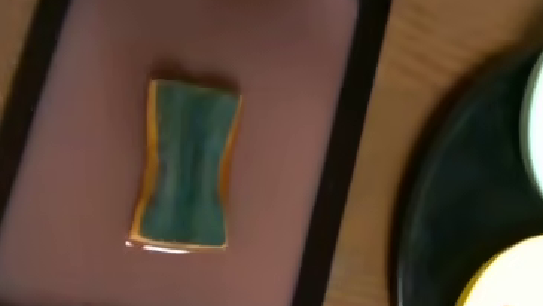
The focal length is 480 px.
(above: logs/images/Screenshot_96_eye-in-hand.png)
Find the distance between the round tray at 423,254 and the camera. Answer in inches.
13.4 inches
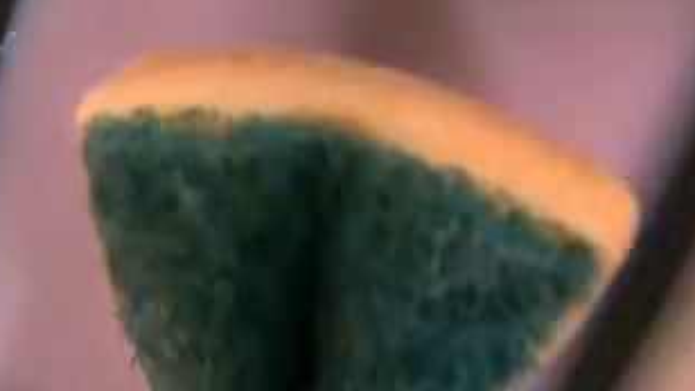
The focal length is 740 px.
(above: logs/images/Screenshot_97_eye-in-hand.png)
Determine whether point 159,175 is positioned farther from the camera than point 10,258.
no
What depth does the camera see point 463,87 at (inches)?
7.7 inches
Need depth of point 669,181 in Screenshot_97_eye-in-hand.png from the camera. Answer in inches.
7.9 inches
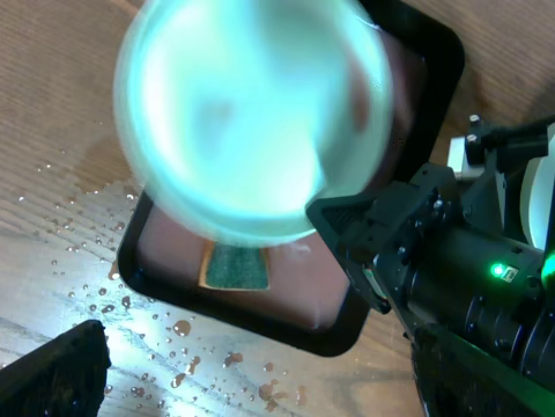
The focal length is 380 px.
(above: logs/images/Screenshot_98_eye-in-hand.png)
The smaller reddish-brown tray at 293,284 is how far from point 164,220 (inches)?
4.6 inches
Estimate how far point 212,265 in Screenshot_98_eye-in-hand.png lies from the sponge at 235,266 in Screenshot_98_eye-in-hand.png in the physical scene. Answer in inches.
0.7 inches
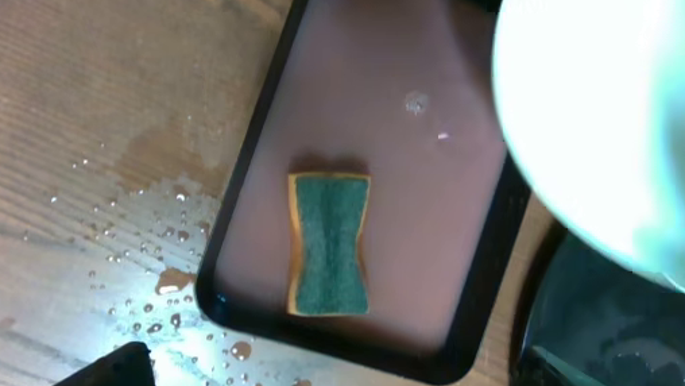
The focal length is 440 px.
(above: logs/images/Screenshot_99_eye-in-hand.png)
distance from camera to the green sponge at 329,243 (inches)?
11.0 inches
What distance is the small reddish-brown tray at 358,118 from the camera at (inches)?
12.1 inches
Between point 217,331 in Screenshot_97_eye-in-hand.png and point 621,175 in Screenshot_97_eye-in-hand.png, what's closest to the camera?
point 217,331 in Screenshot_97_eye-in-hand.png
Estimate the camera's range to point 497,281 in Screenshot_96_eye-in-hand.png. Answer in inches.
13.8 inches
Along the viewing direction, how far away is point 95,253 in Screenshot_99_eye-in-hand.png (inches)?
10.8 inches
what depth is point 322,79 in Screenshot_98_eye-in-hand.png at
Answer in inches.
11.3 inches
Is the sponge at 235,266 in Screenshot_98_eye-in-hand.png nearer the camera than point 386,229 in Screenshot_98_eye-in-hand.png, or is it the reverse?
point 386,229 in Screenshot_98_eye-in-hand.png
